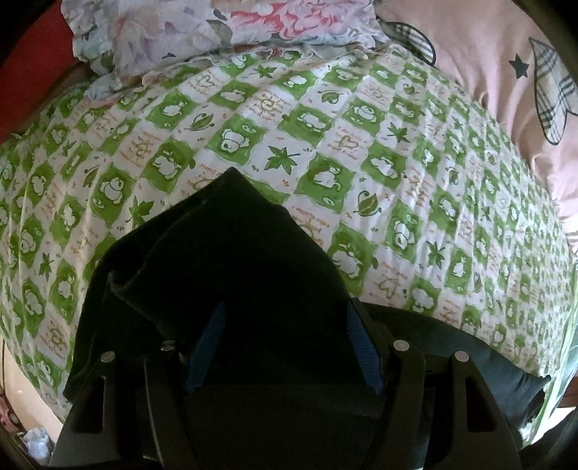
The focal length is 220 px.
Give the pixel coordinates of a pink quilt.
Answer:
(498, 90)

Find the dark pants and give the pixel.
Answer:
(231,274)

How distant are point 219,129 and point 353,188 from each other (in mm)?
121

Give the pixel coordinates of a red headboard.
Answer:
[25, 72]

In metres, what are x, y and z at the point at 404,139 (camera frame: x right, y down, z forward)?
(0.122, -0.105, 0.186)

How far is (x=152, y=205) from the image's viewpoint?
145 mm

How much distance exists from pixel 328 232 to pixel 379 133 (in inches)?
4.72

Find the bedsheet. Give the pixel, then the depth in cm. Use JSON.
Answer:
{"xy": [397, 162], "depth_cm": 18.0}

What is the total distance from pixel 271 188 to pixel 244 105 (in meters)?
0.090

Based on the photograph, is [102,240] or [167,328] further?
[102,240]

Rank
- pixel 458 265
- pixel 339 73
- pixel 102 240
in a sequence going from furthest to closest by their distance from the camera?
1. pixel 339 73
2. pixel 458 265
3. pixel 102 240

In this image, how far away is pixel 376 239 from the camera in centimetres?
16.3

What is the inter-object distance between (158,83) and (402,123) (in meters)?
0.270

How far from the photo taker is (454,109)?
0.655 ft

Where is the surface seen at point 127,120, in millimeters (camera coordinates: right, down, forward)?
(-154, -120, 155)

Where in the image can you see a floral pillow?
(224, 28)

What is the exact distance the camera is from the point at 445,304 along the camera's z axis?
0.161 metres

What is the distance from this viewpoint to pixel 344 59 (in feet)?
0.658

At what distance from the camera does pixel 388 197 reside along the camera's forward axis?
17.2cm

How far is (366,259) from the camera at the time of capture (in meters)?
0.159

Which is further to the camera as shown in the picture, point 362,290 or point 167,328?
point 362,290

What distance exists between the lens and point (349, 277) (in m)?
0.156
